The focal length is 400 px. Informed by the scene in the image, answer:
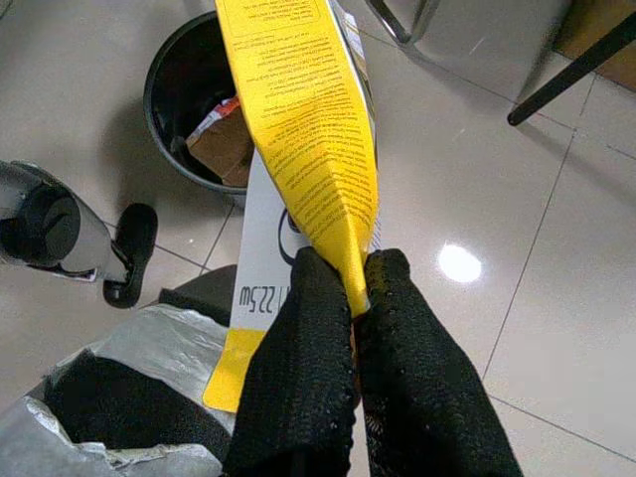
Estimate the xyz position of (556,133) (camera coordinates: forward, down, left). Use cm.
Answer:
(78.8, -19.7, -47.2)

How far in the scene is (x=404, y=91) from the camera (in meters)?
0.778

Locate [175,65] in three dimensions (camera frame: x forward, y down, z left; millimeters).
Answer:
(530, -223, 186)

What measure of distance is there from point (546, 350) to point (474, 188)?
1.071 feet

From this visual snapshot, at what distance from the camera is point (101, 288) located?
0.690 meters

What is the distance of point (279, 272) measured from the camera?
0.147 meters

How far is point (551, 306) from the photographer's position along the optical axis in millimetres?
748

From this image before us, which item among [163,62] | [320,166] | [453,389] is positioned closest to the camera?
[453,389]

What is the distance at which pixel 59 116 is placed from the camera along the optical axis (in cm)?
72.4

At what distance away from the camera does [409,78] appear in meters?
0.782

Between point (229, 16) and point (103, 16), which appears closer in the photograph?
point (229, 16)

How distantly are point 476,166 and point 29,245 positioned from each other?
2.336ft

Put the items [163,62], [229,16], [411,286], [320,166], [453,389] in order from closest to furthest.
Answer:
[453,389] < [411,286] < [320,166] < [229,16] < [163,62]

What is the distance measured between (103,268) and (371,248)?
0.560m

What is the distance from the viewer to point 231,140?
587mm

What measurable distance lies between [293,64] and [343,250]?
6.7 centimetres

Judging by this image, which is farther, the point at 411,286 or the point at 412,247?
the point at 412,247

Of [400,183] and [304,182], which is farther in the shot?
[400,183]

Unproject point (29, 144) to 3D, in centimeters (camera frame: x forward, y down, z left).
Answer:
(71.5, -15.9, 51.0)

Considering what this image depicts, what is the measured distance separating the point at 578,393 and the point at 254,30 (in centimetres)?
85.9

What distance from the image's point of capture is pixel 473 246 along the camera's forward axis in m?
0.752

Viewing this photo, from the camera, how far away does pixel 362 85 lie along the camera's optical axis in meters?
0.132

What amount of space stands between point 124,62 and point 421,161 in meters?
0.583
